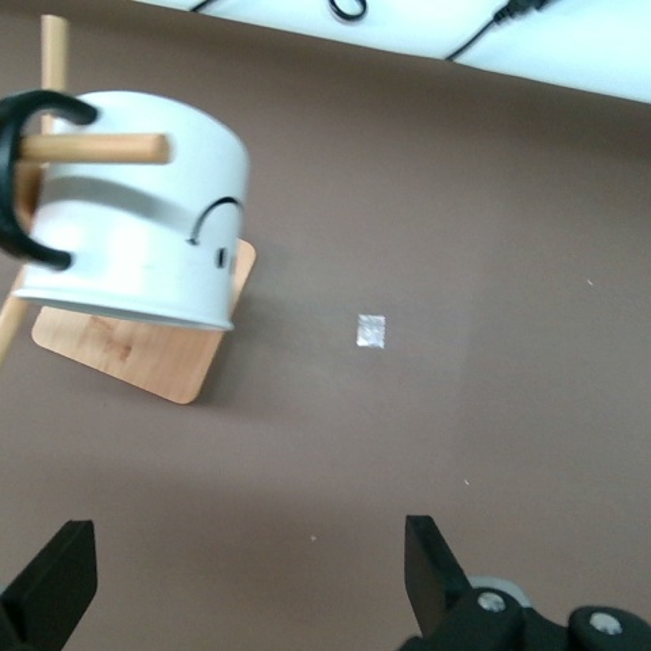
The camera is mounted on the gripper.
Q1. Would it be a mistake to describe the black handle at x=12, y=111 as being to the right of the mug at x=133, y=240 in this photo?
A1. Yes

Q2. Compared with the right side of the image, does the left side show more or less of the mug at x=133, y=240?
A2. More

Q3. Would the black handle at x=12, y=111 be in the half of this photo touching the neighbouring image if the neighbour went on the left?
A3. Yes

